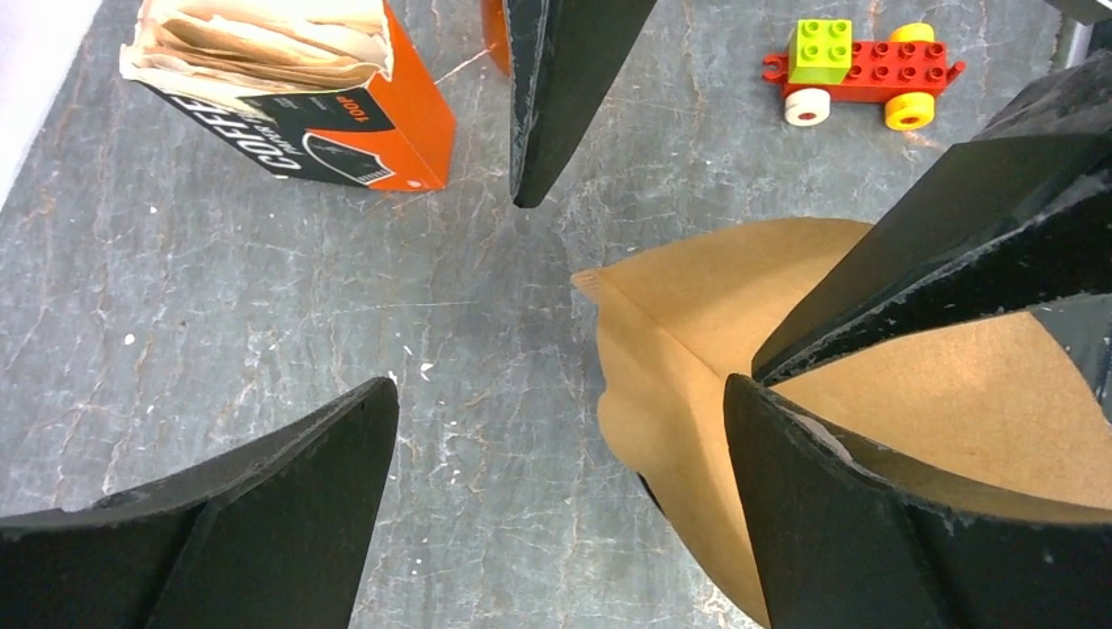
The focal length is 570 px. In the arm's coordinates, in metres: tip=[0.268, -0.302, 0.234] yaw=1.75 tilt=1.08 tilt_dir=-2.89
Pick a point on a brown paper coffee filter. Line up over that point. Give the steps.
Brown paper coffee filter: at (967, 393)
Spot straight below the gripper: (608, 411)
Gap right in the image ≈ 0.099 m
Gap up in the image ≈ -0.004 m
Image right, in the arm's axes = (cos(yaw), sin(yaw)) = (cos(1.75), sin(1.75)) = (-0.178, 0.984)
Image up, in the arm's axes = (-sin(yaw), cos(yaw)) = (-0.984, -0.178)
Move = gap right × image right + gap up × image up = 0.099 × (-0.178, 0.984) + (-0.004) × (-0.984, -0.178) = (-0.014, 0.098) m
Target = tip + move = (0.268, -0.302) + (-0.014, 0.098) = (0.254, -0.204) m
Length of the move = √((-0.014)² + 0.098²) = 0.099 m
Lined up before moving (within 0.02 m)? 0.099 ≥ 0.02, so no
